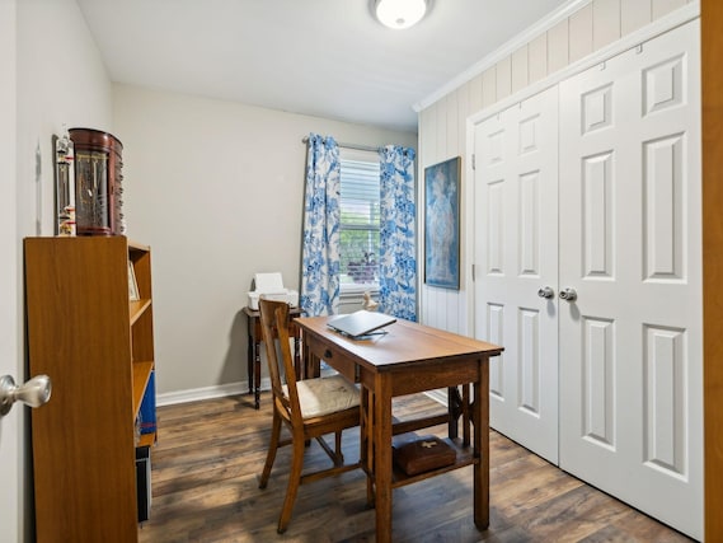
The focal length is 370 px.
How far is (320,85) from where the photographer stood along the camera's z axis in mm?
2822

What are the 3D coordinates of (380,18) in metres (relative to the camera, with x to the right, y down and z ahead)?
(0.10, -1.37, 2.00)

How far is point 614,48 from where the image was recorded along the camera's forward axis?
1821 mm

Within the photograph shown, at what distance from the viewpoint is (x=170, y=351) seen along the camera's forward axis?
2912mm

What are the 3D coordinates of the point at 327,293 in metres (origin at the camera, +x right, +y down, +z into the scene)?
(-0.32, 0.20, 3.39)

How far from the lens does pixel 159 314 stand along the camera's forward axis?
2865 millimetres

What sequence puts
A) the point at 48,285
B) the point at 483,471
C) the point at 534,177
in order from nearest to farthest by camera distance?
1. the point at 48,285
2. the point at 483,471
3. the point at 534,177

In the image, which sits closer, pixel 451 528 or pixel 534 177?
pixel 451 528

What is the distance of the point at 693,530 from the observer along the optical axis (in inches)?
62.4

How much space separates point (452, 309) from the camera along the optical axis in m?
2.96

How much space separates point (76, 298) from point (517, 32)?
8.66 ft

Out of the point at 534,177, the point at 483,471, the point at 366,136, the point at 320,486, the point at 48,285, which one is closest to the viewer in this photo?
the point at 48,285

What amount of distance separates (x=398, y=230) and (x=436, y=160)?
824 millimetres

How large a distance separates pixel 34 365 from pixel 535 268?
7.84 feet

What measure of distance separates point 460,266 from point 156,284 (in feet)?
7.80

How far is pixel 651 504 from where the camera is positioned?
1717mm

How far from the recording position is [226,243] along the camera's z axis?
3098 millimetres

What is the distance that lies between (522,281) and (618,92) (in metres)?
1.07

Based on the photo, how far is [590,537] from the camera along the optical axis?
5.21ft

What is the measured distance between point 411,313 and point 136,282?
2380 mm

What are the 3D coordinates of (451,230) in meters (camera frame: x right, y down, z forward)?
(0.70, -0.32, 2.92)
